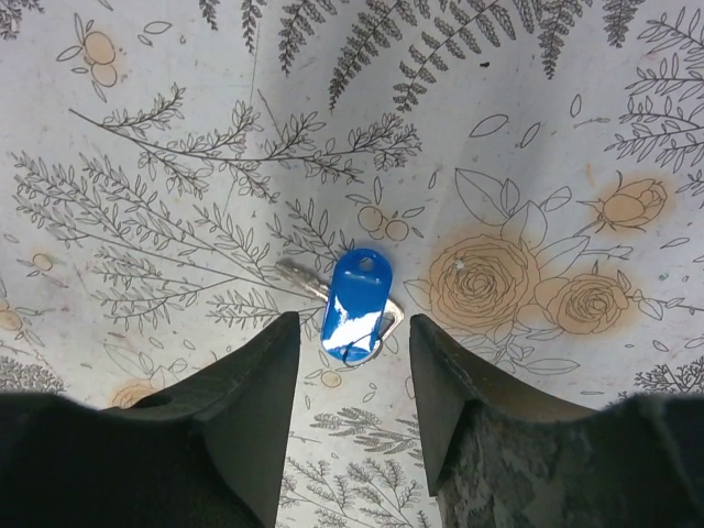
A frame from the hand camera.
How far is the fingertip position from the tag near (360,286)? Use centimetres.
1.7 centimeters
